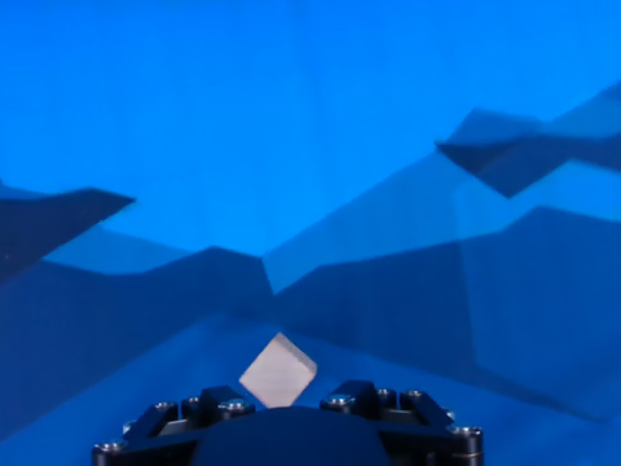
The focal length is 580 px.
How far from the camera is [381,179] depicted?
347 mm

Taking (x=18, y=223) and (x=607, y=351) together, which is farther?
(x=18, y=223)

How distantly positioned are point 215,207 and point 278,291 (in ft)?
0.209

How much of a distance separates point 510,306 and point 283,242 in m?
0.135

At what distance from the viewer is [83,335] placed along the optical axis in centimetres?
35.2

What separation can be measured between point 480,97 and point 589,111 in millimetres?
61

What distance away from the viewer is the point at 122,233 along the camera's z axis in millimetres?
354

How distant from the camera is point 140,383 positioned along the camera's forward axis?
13.71 inches

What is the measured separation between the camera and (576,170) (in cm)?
34.1

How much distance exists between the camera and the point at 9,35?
0.366 m

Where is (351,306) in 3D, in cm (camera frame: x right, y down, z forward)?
(2.4, 4.3, 34.3)

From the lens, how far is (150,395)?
0.347m

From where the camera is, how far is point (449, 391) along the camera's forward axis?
1.108 ft

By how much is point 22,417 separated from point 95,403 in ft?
0.152

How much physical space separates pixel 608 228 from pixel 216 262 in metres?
0.227

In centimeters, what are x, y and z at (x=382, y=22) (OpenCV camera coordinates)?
(4.3, -12.5, 35.2)

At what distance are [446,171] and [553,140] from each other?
6.2cm

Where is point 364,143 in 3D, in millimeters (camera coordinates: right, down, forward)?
(32, -53, 349)

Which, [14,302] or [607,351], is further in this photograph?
[14,302]

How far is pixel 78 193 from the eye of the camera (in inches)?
14.06
